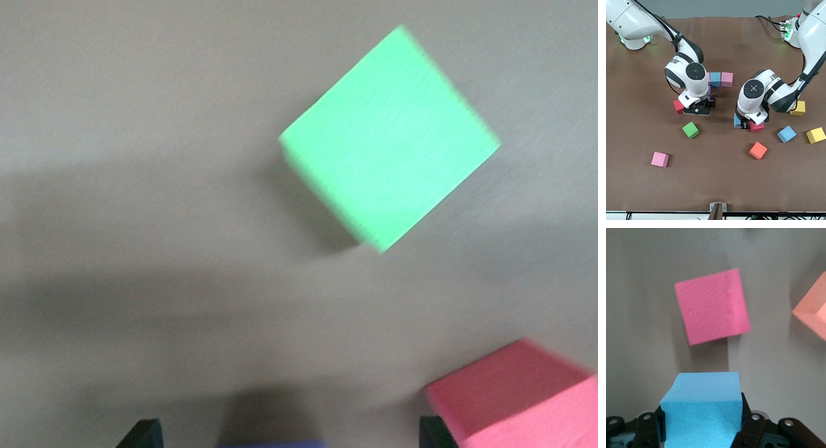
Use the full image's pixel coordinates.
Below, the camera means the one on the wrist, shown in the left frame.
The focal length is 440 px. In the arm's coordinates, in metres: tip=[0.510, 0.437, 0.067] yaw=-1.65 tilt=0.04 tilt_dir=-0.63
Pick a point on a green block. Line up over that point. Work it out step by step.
Green block: at (390, 137)
Going straight down, the gripper lands at: (296, 367)
Gap right in the picture ≈ 0.039 m
Gap up in the picture ≈ 0.107 m
Picture right, in the arm's axes = (cos(yaw), sin(yaw)) = (cos(-1.65), sin(-1.65)) = (-0.079, -0.997)
Picture up, in the arm's axes = (-sin(yaw), cos(yaw)) = (0.997, -0.079)
Move = gap right · picture right + gap up · picture up = 0.039 · (-0.079, -0.997) + 0.107 · (0.997, -0.079) = (0.104, -0.047) m
Goal = tip + move = (0.510, 0.437) + (0.104, -0.047) = (0.614, 0.390) m
Length of the move = √(0.104² + (-0.047)²) = 0.114 m
Lined up before moving (within 0.02 m)? 0.114 ≥ 0.02, so no
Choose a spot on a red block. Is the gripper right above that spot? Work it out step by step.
Red block: at (537, 427)
Going straight down, the gripper lands at: (296, 367)
Gap right in the picture ≈ 0.102 m
Gap up in the picture ≈ -0.011 m
Picture right, in the arm's axes = (cos(yaw), sin(yaw)) = (cos(-1.65), sin(-1.65)) = (-0.079, -0.997)
Picture up, in the arm's axes = (-sin(yaw), cos(yaw)) = (0.997, -0.079)
Move = gap right · picture right + gap up · picture up = 0.102 · (-0.079, -0.997) + (-0.011) · (0.997, -0.079) = (-0.019, -0.101) m
Goal = tip + move = (0.510, 0.437) + (-0.019, -0.101) = (0.491, 0.336) m
Length of the move = √((-0.019)² + (-0.101)²) = 0.103 m
Lined up (within 0.02 m)? 0.103 ≥ 0.02, so no
